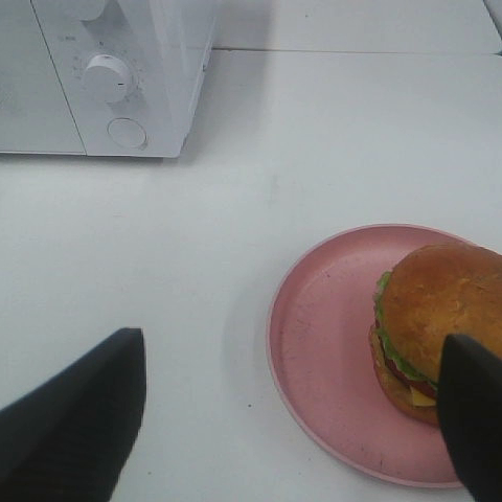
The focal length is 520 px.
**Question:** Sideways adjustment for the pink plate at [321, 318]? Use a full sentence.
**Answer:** The horizontal offset in the image from the tool tip to the pink plate at [321, 318] is 2.4 centimetres to the right.

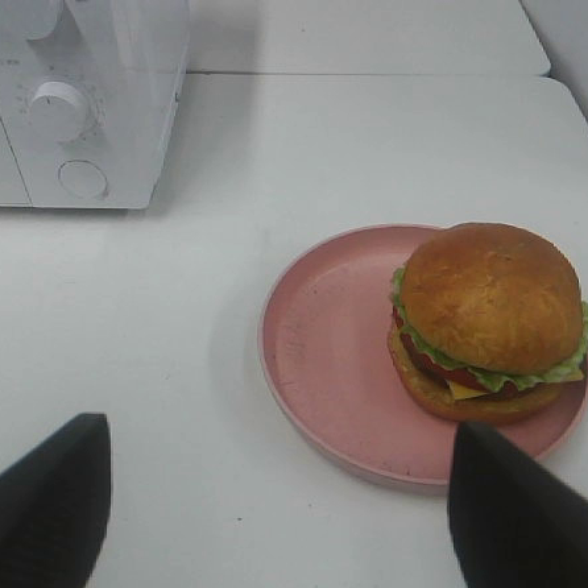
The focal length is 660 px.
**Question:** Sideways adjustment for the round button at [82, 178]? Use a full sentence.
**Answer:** The horizontal offset in the image from the tool tip to the round button at [82, 178] is 14.7 centimetres to the left.

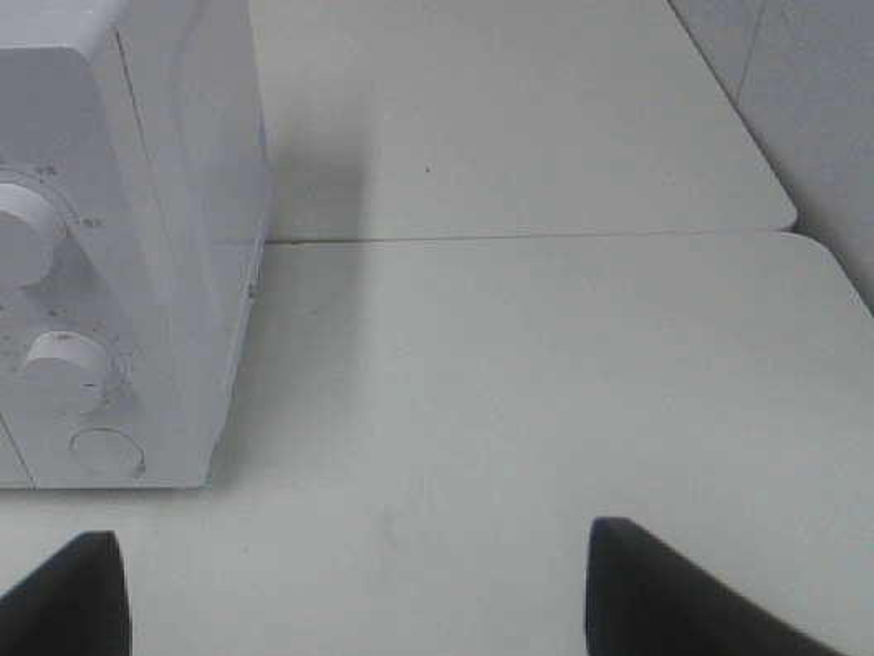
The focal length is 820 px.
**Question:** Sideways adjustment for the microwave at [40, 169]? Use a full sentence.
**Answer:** The horizontal offset in the image from the tool tip to the microwave at [40, 169] is 11.1 centimetres to the left.

